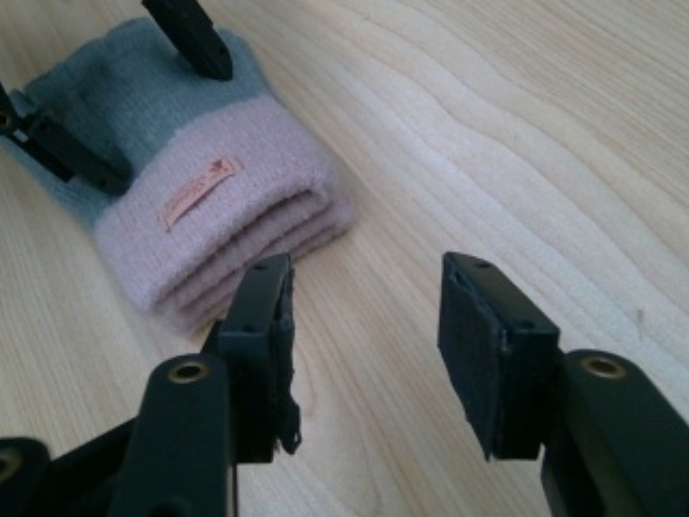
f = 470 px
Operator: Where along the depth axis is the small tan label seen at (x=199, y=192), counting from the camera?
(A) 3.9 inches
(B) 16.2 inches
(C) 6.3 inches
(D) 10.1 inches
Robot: (C) 6.3 inches
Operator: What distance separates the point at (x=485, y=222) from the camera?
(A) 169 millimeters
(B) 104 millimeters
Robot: (A) 169 millimeters
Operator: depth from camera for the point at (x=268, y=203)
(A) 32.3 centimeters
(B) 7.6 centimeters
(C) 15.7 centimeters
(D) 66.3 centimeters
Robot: (C) 15.7 centimeters
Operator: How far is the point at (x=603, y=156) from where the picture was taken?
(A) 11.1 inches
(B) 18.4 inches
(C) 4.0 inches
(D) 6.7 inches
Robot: (D) 6.7 inches
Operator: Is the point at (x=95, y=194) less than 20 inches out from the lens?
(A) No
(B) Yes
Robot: (B) Yes
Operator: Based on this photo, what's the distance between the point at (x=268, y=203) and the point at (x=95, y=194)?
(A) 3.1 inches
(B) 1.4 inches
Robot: (A) 3.1 inches
